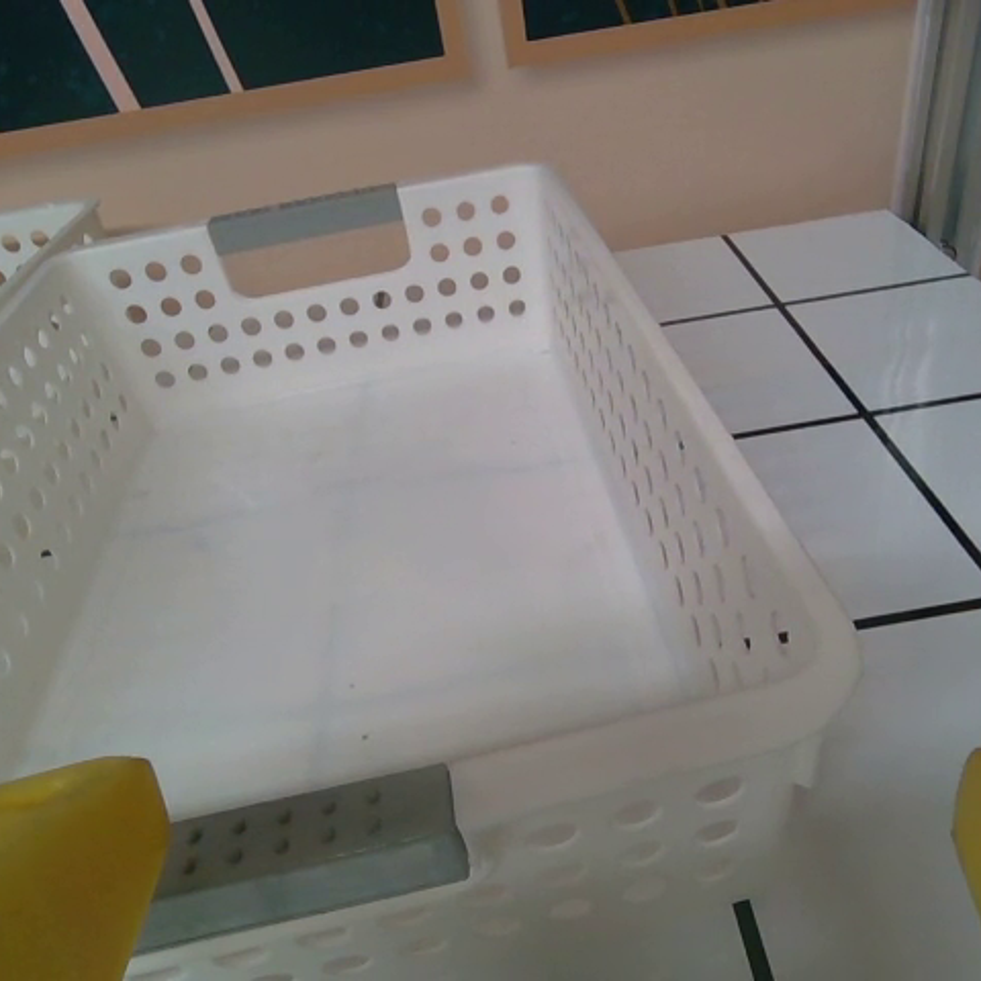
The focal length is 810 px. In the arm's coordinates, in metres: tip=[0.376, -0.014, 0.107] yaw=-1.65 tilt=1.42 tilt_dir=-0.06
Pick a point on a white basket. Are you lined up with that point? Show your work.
White basket: at (426, 511)
Going straight down, the gripper lands: below the picture
Error right in the picture ≈ -0.056 m
Error up in the picture ≈ 0.181 m
Picture right, in the arm's axes = (cos(yaw), sin(yaw)) = (cos(-1.65), sin(-1.65)) = (-0.079, -0.997)
Picture up, in the arm's axes = (-sin(yaw), cos(yaw)) = (0.997, -0.079)
Move = error right × picture right + error up × picture up = -0.056 × (-0.079, -0.997) + 0.181 × (0.997, -0.079) = (0.185, 0.042) m
Goal = tip + move = (0.376, -0.014) + (0.185, 0.042) = (0.561, 0.028) m
Distance to move = √(0.185² + 0.042²) = 0.190 m
Lined up (within 0.02 m)? 0.190 ≥ 0.02, so no
